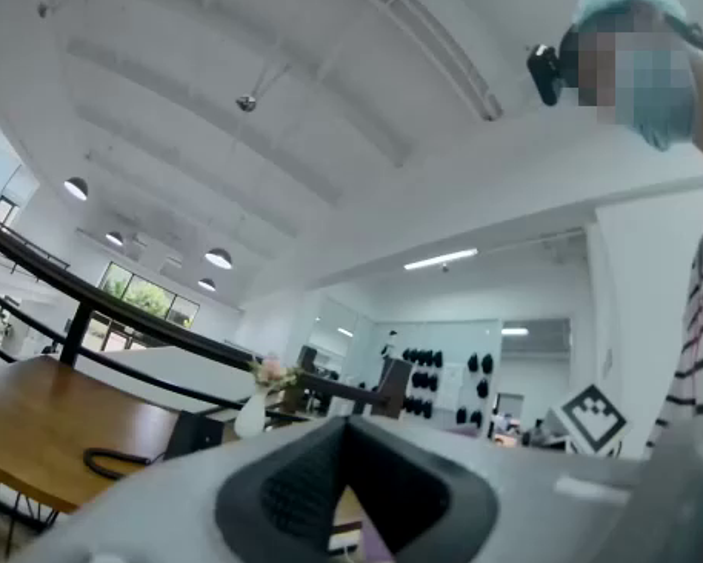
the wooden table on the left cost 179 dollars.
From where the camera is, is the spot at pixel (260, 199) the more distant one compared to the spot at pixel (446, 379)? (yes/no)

yes

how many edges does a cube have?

twelve edges

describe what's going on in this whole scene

it's a bright indoor space with a tall white ceiling, hanging dome lamps and a dark railing on the left next to a wooden table. a person in a face mask and a striped top is at the right edge, and rows of dark items hang on a wall in the back. a small vase of flowers and a black and white marker sit near the middle and right.

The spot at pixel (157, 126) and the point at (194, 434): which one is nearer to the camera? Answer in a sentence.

The nearer one is the point at (194, 434).

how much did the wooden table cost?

the wooden table cost 179 dollars.

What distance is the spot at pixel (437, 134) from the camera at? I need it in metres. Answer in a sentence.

Its depth is about 2.79 m.

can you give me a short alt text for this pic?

a tilted wide-angle view of a bright white room with a high ceiling, seen past a dark-rimmed gripper.

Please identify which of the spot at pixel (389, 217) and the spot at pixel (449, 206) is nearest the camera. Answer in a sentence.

The closer one is the spot at pixel (449, 206).

